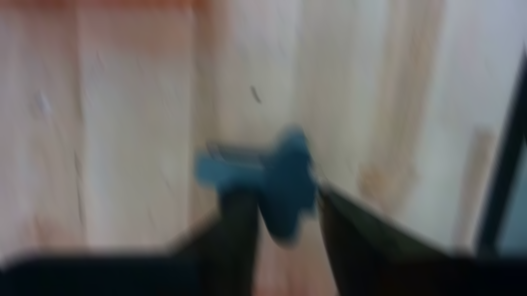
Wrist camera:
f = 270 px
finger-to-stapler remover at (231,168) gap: 0.028 meters
